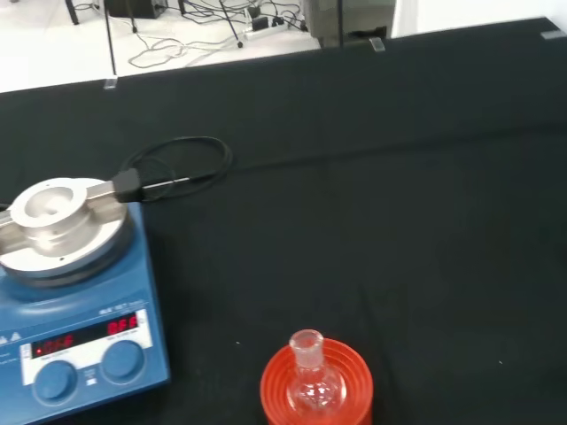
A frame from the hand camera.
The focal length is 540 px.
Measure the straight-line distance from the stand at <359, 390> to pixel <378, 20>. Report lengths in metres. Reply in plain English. ~2.087 m
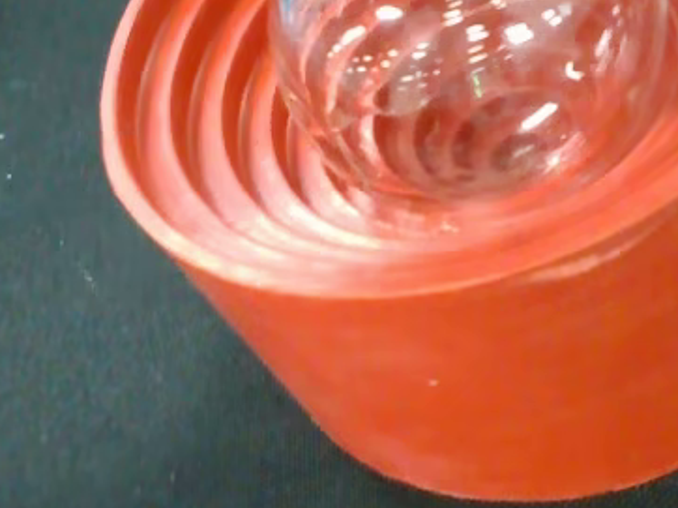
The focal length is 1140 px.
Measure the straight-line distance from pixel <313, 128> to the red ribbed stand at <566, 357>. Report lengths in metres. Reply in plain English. ~0.046 m
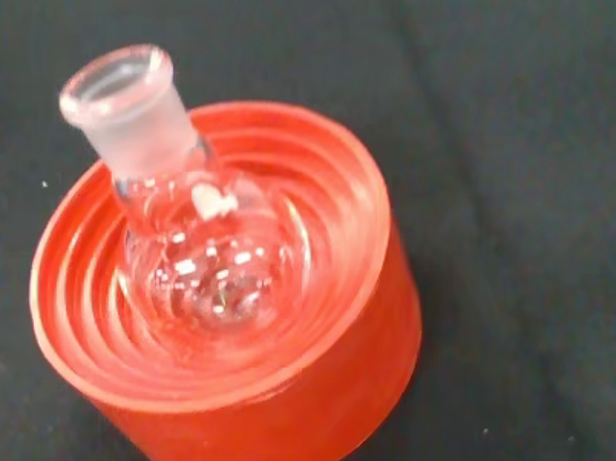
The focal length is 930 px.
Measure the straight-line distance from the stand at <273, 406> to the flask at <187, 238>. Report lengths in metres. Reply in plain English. ~0.048 m
